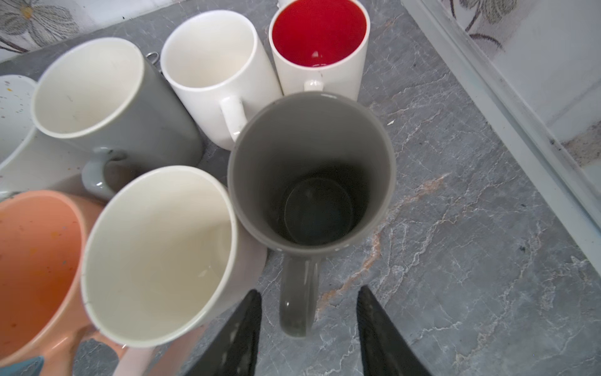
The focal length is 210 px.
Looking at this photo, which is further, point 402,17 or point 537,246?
point 402,17

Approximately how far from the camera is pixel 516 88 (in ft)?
0.916

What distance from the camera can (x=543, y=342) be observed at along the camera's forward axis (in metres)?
0.162

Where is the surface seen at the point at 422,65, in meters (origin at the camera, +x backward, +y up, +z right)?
(-0.254, 0.129, 0.137)

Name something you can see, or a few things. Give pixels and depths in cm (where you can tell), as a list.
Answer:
- grey mug (312, 146)
- red-lined mug (320, 32): 20.6 cm

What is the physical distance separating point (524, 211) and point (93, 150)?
349mm

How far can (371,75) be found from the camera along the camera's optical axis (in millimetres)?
255

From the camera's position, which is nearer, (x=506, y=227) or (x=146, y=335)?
(x=146, y=335)

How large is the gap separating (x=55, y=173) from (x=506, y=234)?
374 millimetres

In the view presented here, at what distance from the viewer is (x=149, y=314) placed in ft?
0.375

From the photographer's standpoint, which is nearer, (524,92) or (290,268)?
(290,268)

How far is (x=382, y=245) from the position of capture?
0.194 m

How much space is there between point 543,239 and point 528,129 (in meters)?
0.119

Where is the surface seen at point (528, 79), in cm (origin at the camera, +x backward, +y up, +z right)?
(-26.3, 11.7, 27.4)

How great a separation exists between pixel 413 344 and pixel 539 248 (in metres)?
0.133

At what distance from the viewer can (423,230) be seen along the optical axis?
195 millimetres

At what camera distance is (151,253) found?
0.455 feet

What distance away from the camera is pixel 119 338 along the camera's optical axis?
0.095 metres
